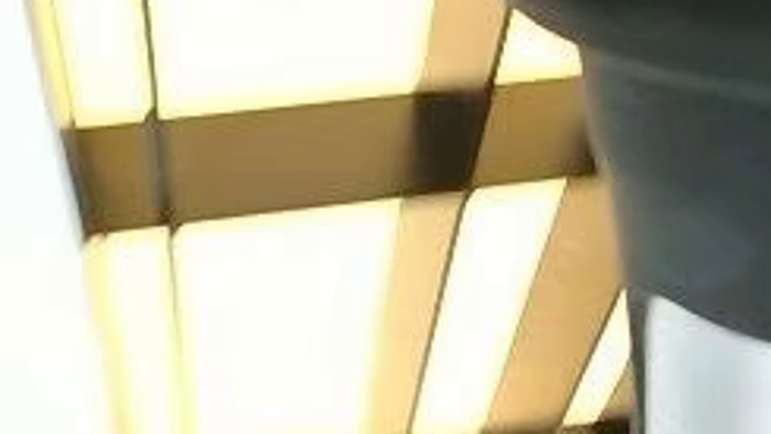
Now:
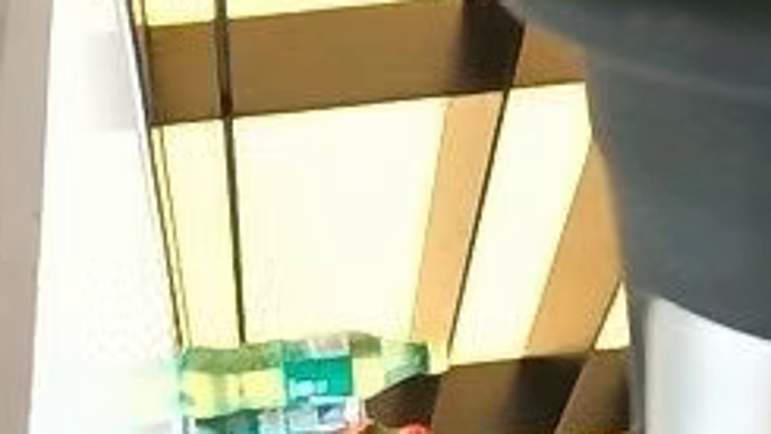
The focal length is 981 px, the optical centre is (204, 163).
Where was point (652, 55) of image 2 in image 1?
on the gripper
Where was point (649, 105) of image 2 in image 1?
on the gripper
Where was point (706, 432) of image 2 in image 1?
on the gripper
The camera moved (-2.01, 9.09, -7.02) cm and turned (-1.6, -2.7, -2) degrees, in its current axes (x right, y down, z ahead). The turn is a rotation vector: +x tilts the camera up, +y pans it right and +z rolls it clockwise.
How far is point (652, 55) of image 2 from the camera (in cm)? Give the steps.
Same point in image 1: it moves with the camera, so can't triangulate
Depth: about 6.6 cm
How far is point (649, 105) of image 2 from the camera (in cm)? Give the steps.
Same point in image 1: it moves with the camera, so can't triangulate
Depth: about 7.1 cm
